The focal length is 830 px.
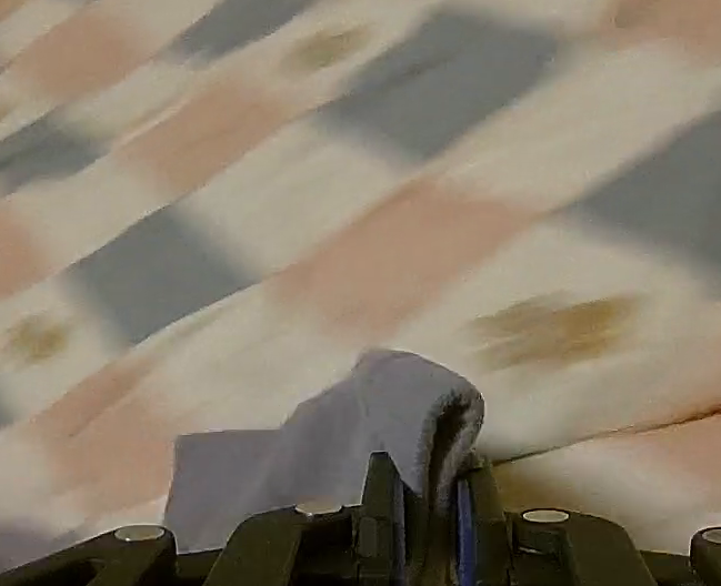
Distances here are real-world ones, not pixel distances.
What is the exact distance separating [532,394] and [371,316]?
13.2 cm

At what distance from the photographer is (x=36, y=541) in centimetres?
60.7

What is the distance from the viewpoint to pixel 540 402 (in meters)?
0.41

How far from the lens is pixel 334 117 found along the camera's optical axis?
0.62 m

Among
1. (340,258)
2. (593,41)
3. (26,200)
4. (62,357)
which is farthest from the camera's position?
(26,200)

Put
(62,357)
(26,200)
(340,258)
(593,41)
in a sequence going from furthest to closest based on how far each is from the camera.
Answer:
(26,200) → (62,357) → (340,258) → (593,41)

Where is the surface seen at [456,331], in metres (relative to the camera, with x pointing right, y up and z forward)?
(0.053, -0.022, 0.463)

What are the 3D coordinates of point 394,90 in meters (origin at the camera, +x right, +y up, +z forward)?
(0.024, 0.146, 0.584)

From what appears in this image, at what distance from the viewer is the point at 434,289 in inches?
19.13

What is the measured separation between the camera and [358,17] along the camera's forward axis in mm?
644

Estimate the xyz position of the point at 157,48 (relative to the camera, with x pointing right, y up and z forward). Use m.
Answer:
(-0.210, 0.248, 0.804)

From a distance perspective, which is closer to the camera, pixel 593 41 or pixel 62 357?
pixel 593 41

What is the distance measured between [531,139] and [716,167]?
0.381 feet

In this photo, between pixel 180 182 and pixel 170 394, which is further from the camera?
pixel 180 182

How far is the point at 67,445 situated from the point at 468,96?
0.42 metres

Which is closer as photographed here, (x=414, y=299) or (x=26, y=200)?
(x=414, y=299)

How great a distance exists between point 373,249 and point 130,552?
45.2cm

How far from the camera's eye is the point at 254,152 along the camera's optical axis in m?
0.65

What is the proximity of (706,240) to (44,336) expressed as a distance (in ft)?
1.81

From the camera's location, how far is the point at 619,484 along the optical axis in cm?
37.0

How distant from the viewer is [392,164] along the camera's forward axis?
1.832 ft

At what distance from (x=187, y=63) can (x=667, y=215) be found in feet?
1.70

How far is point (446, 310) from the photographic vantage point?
0.47m
